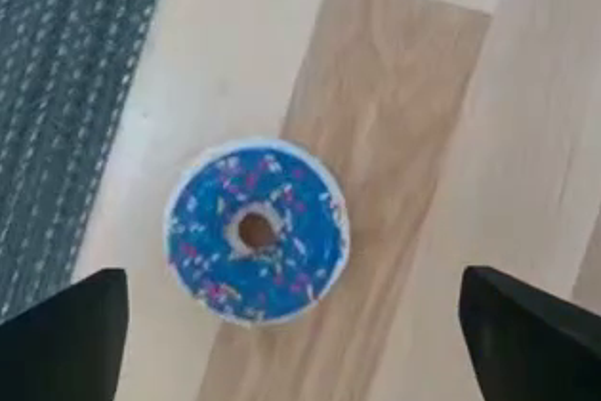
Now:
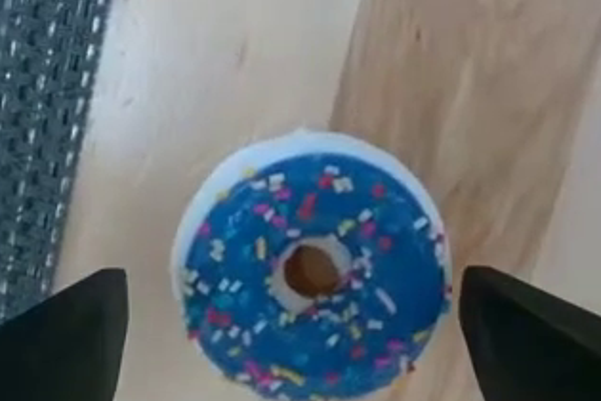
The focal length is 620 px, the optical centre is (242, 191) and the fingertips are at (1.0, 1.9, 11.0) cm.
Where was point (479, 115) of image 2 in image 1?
[380, 137]
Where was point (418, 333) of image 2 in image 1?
[320, 270]
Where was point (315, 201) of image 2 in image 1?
[257, 177]
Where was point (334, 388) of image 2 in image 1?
[263, 305]
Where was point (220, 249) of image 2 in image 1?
[194, 203]
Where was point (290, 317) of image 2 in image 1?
[237, 256]
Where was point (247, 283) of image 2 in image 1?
[209, 227]
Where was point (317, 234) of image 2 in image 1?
[258, 200]
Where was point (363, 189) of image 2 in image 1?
[288, 171]
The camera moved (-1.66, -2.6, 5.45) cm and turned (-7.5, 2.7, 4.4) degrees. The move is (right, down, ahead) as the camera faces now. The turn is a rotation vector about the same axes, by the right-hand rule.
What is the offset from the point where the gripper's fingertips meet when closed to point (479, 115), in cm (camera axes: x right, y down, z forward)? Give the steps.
Same point in image 1: (380, 137)
Lens distortion: small
Without the rotation = (380, 137) rotated by (7.5, -2.7, -4.4) degrees = (344, 45)
Shift in x = 344 − 479 = -135 px
Pixels from centre = 344 − 242 = 102 px
Depth = (focal length × move right − pixels from centre × move ahead) / shift = (620 × (-1.66) − 102 × 5.45) / (-135) = (-1029.2 − 555.9) / (-135) = -1585.1 / (-135) = 11.7 cm
Right of the camera = (x − centre x) × depth / focal length = (479 − 242) × 11.7 / 620 = 4.5 cm
Down from the camera = (y − centre y) × depth / focal length = (115 − 191) × 11.7 / 620 = -1.4 cm
From the fingertips = (right, down, depth) − fingertips = (4.5, -1.4, 11.7) − (1.0, 1.9, 11.0) = (3.5, -3.3, 0.7) cm
Would closing now pinch that exact spot? no
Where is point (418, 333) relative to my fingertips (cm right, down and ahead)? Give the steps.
Same point in image 1: (320, 270)
Lens distortion: small
Without the rotation = (320, 270) rotated by (7.5, -2.7, -4.4) degrees = (293, 183)
Shift in y = 183 − 333 = -150 px
Pixels from centre = 183 − 191 = -8 px
Depth = (focal length × move down − pixels from centre × move ahead) / shift = (620 × (-2.6) − (-8) × 5.45) / (-150) = (-1612 − (-43.6)) / (-150) = -1568.4 / (-150) = 10.5 cm
Right of the camera = (x − centre x) × depth / focal length = (418 − 242) × 10.5 / 620 = 3.0 cm
Down from the camera = (y − centre y) × depth / focal length = (333 − 191) × 10.5 / 620 = 2.4 cm
From the fingertips = (right, down, depth) − fingertips = (3.0, 2.4, 10.5) − (1.0, 1.9, 11.0) = (2.0, 0.5, -0.5) cm
Would closing now pinch that exact spot? yes
